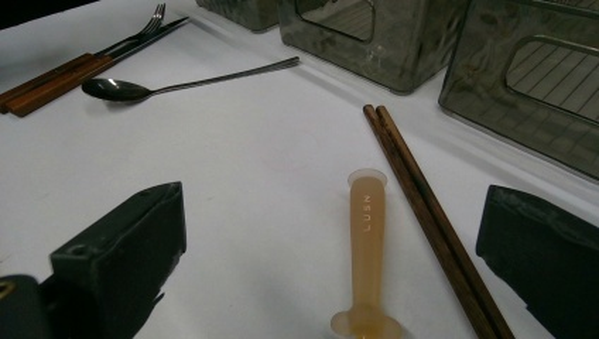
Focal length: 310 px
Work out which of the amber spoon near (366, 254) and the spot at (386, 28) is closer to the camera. amber spoon near (366, 254)
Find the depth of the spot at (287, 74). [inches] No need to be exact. 10
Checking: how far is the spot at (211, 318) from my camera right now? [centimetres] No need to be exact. 14
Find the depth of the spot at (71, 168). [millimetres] 215
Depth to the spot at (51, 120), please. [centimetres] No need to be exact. 26
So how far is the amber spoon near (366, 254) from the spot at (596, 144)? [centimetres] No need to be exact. 13
